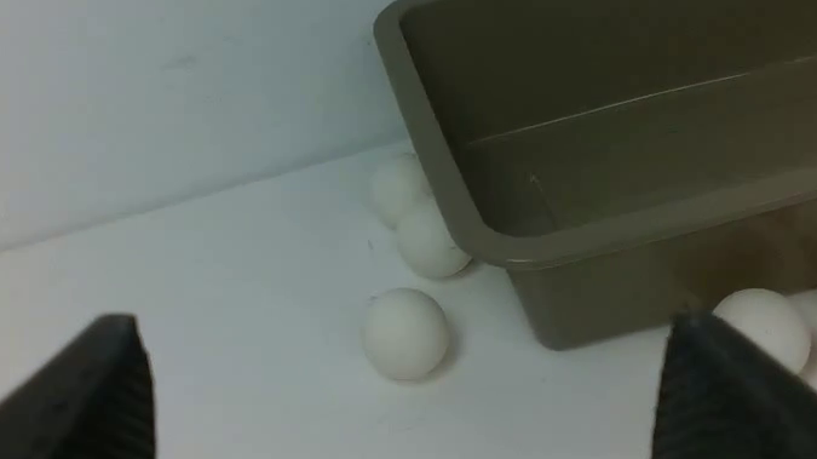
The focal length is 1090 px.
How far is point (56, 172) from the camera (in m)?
0.631
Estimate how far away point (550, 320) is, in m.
0.486
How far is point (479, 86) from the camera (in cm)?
62.4
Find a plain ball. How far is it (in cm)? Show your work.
Position in the image: (407, 338)
Endpoints: (406, 288), (406, 380)
Apparent size = 380 − 288 = 92 px
Physical size ≈ 4.2 cm
Depth = focal length × physical size ÷ apparent size = 1090 × 4.2 ÷ 92 = 49.8 cm
